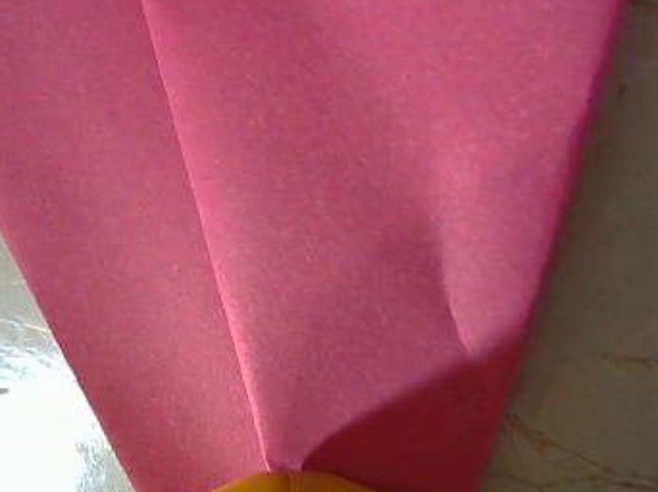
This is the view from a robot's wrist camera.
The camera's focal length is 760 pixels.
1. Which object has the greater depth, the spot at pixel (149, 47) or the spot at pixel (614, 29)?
The spot at pixel (149, 47).
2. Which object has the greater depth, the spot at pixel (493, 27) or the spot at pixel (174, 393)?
The spot at pixel (174, 393).
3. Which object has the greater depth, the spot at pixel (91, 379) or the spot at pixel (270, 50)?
The spot at pixel (91, 379).
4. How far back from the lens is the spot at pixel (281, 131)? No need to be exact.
0.07 m.
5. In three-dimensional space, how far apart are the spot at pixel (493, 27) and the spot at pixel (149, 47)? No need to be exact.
0.04 m.
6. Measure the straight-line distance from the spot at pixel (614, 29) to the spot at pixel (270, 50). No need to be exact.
0.03 m.
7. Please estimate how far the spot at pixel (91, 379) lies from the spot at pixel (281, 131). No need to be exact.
0.05 m.
